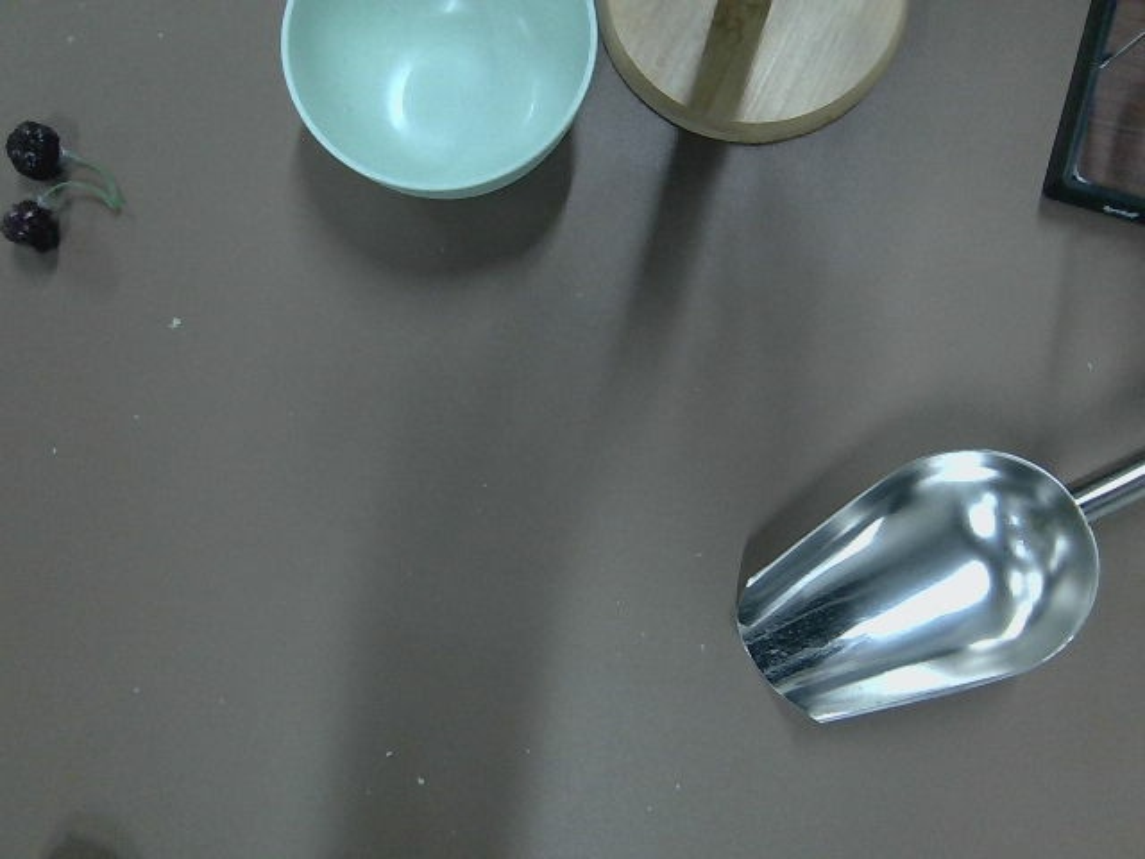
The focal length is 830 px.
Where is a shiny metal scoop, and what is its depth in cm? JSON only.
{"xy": [952, 577], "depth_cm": 36.3}
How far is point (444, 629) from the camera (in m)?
0.387
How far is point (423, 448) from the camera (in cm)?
39.3
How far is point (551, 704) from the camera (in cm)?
38.3
